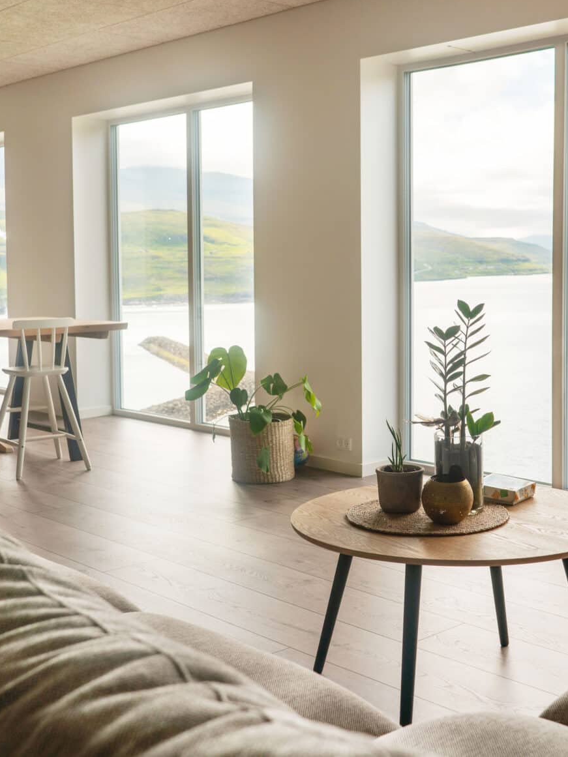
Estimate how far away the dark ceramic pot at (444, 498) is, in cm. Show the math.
Opposite edges: (421, 500), (473, 500)
Real span ≈ 12.7 cm
Span in pixels = 473 − 421 = 52 px
Focal length ≈ 950 px
Depth = focal length × real span / span in pixels = 950 × 12.7 / 52 = 232.0 cm
